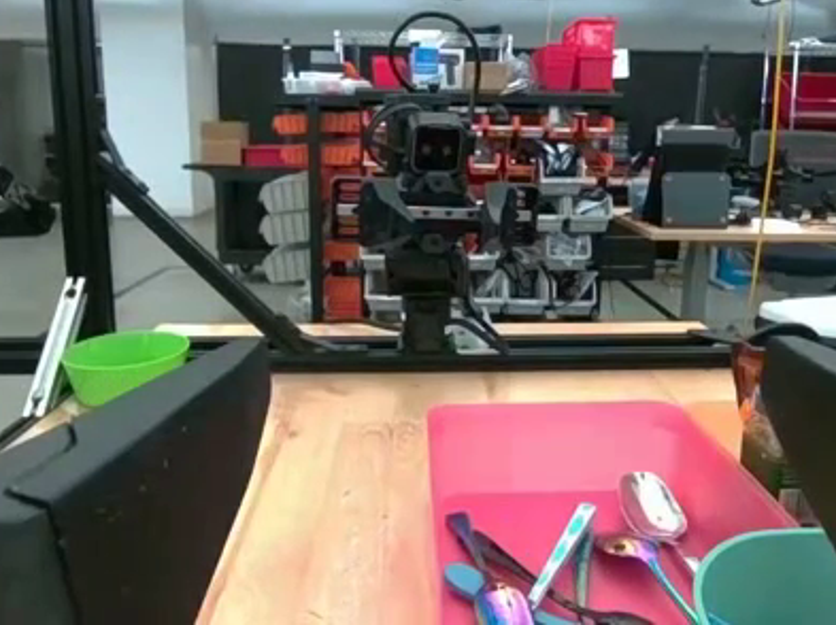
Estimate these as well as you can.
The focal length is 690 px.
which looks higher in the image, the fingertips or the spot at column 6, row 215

the spot at column 6, row 215

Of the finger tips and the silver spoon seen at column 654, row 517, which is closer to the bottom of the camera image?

the silver spoon seen at column 654, row 517

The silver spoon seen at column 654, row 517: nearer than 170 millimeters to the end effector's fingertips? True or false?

false

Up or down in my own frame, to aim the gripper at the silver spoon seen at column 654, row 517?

down

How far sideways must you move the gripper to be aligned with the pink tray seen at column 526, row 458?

right by 5 centimeters

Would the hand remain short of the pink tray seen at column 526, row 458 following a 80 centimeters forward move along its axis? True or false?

false

